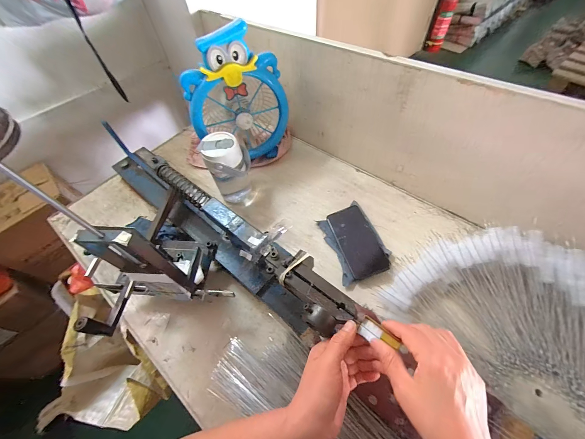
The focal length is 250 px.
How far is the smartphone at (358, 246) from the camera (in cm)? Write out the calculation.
Edges: (344, 208), (374, 275)
True size across the view ≈ 15.4 cm
Apparent size = √((374 - 344)² + (275 - 208)²) = 73 px
Distance from the camera = focal length × true size / apparent size = 250 × 15.4 / 73 = 52.7 cm
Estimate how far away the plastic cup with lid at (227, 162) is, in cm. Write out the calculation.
Edges: (208, 134), (244, 201)
True size across the view ≈ 17.4 cm
Apparent size = √((244 - 208)² + (201 - 134)²) = 76 px
Distance from the camera = focal length × true size / apparent size = 250 × 17.4 / 76 = 57.2 cm
